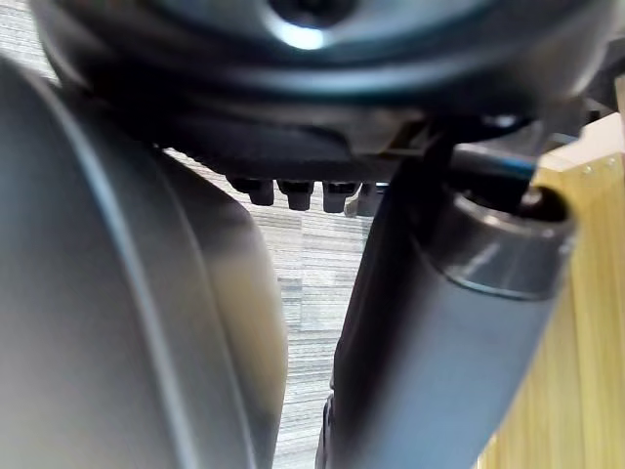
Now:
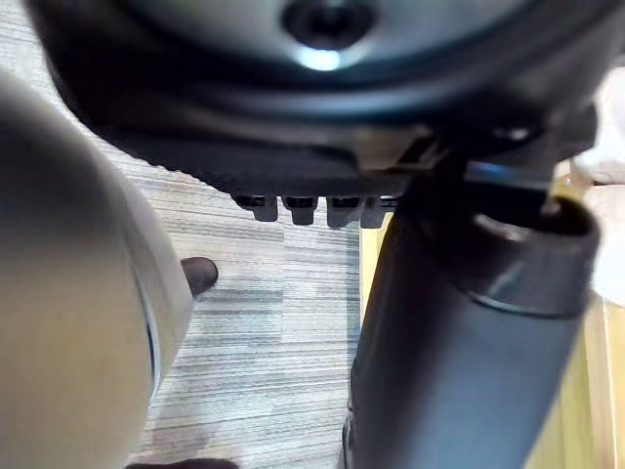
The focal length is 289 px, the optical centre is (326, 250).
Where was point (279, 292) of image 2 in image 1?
[299, 280]
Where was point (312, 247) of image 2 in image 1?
[330, 235]
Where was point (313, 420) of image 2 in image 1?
hidden
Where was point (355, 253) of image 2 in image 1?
hidden
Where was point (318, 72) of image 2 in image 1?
moved
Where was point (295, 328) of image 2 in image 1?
[314, 316]
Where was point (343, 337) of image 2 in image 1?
hidden
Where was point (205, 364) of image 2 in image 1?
hidden
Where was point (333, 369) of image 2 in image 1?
hidden
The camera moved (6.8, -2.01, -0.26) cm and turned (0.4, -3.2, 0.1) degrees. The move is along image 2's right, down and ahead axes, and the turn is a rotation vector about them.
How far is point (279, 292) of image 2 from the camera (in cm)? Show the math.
Same point in image 1: (299, 280)
Lens distortion: small
With the camera's turn undone = (299, 280) rotated by (-0.4, 3.2, -0.1) degrees = (315, 282)
Parallax in x = 315 − 279 = 36 px
Pixels from centre = 315 − 326 = -11 px
Depth = (focal length × move right − pixels from centre × move ahead) / parallax = (289 × 6.8 − (-11) × (-0.26)) / 36 = (1965.2 − 2.86) / 36 = 1962.34 / 36 = 54.5 cm
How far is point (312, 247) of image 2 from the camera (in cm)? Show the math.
Same point in image 1: (330, 235)
Lens distortion: small
With the camera's turn undone = (330, 235) rotated by (-0.4, 3.2, -0.1) degrees = (346, 237)
Parallax in x = 346 − 312 = 34 px
Pixels from centre = 346 − 326 = 20 px
Depth = (focal length × move right − pixels from centre × move ahead) / parallax = (289 × 6.8 − 20 × (-0.26)) / 34 = (1965.2 − (-5.2)) / 34 = 1970.4 / 34 = 58.0 cm
